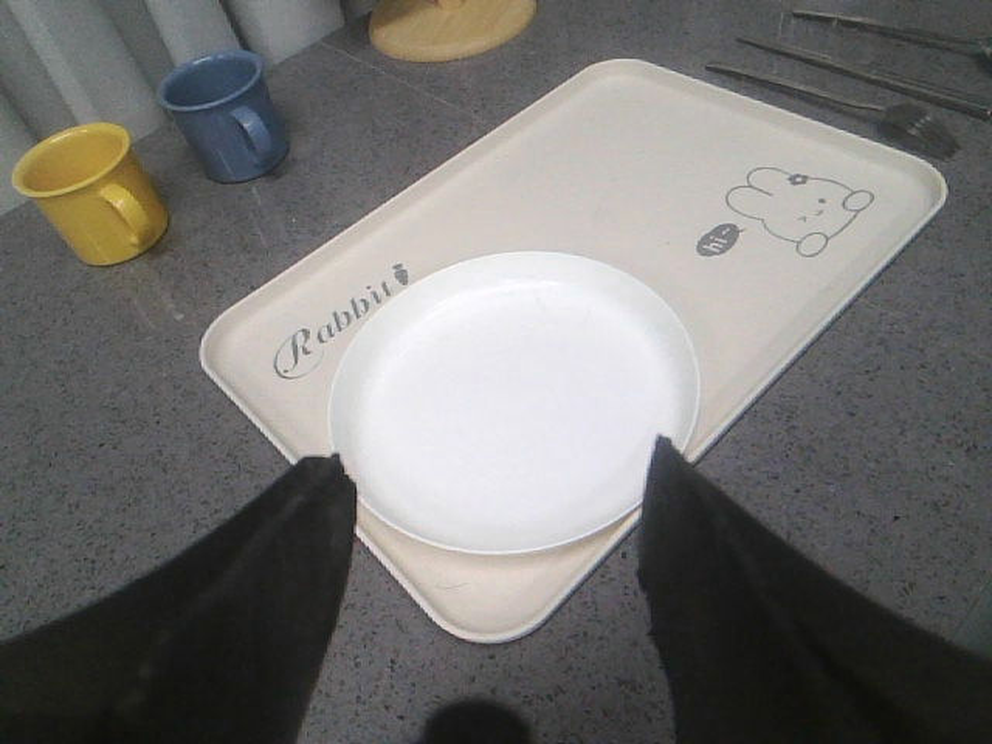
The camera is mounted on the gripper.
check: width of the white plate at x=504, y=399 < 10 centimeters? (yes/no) No
